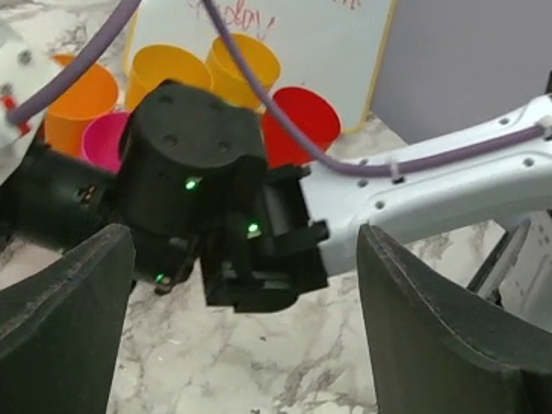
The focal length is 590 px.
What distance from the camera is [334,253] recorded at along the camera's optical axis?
1.210 ft

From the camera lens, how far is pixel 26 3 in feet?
2.65

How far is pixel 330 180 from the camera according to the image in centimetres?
37.7

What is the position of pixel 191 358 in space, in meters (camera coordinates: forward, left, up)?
(0.600, 0.084, -0.150)

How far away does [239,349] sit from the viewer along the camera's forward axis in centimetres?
62.8

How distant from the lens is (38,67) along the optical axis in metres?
0.28

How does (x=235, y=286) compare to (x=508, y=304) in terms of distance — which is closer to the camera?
(x=235, y=286)

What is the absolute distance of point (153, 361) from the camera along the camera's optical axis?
0.58 m

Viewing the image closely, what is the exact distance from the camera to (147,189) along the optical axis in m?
0.30

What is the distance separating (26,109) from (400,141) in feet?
2.56

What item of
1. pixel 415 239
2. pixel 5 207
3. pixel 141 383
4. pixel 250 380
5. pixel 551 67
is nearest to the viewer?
pixel 5 207

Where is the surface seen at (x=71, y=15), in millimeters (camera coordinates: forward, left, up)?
(829, 294, 275)

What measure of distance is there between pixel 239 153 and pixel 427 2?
0.69 meters

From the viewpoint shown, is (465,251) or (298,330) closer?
(298,330)

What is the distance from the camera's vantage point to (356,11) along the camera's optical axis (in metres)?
0.82

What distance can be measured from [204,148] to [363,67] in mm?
603

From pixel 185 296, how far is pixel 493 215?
361mm

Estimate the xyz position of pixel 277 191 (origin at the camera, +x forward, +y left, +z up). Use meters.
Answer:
(0.378, -0.001, 0.010)

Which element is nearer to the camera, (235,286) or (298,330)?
(235,286)

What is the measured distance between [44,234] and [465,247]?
2.201 ft

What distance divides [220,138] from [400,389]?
0.21 metres

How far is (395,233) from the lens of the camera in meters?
0.38

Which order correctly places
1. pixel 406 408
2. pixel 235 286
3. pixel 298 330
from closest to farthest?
pixel 406 408 → pixel 235 286 → pixel 298 330
